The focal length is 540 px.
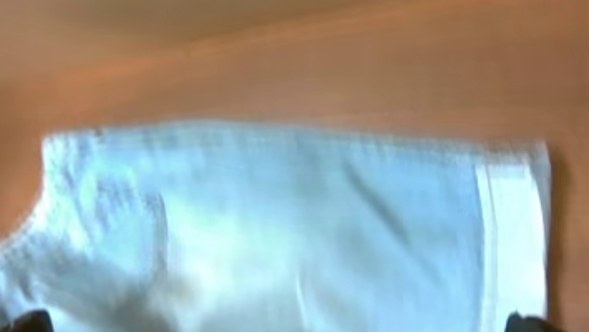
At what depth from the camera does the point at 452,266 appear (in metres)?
0.332

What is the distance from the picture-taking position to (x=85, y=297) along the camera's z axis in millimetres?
491

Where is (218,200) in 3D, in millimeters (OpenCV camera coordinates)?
(-65, 29, 461)

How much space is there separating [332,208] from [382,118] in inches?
2.91

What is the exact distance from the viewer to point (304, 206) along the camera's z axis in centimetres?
40.7

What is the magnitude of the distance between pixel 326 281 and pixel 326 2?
21.9cm

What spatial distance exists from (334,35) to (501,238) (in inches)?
8.18

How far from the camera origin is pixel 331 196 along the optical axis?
39.6 cm

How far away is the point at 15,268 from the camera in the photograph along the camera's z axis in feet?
1.745

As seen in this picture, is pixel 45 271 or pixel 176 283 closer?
pixel 176 283

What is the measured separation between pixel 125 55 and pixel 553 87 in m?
0.451

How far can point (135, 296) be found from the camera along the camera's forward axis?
1.589 ft

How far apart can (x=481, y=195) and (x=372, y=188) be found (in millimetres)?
76

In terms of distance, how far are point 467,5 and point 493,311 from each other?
20.3 cm

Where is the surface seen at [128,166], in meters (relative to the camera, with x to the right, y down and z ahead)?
(-0.166, 0.001, 0.538)

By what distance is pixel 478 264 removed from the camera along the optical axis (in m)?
0.323

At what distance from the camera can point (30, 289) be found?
509 mm

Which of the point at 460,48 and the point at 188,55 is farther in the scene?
the point at 188,55

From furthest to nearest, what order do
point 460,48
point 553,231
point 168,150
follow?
point 168,150 > point 460,48 > point 553,231

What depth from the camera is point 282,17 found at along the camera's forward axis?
46.6 cm

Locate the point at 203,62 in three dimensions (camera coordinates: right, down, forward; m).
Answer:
(-0.089, -0.101, 0.522)

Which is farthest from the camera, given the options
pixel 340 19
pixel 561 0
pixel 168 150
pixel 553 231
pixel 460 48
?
pixel 168 150
